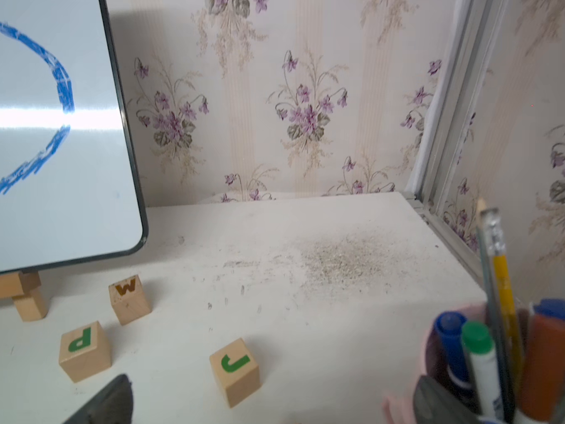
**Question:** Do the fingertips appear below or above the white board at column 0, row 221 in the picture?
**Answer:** below

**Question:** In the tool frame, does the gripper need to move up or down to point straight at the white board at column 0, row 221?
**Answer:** down

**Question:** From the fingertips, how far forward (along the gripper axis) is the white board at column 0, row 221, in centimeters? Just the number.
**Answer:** 18.0

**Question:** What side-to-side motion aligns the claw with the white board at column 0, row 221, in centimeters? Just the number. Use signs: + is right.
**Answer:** -26.4

